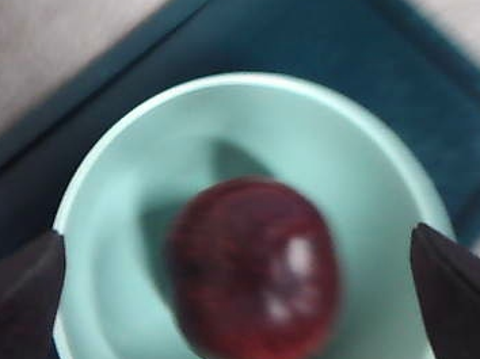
**move needed by the fingertips to reach the dark maroon plum, gripper frame
Give it in m.**
0.003 right, 0.042 down, 0.051 forward

**how much do we translate the arm in the plane perpendicular to the gripper's axis to target the dark tray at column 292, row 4
Give it in m.**
0.022 right, 0.012 up

**Say whether the teal bowl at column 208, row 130 is less than 0.06 m from the pincer tips.**
No

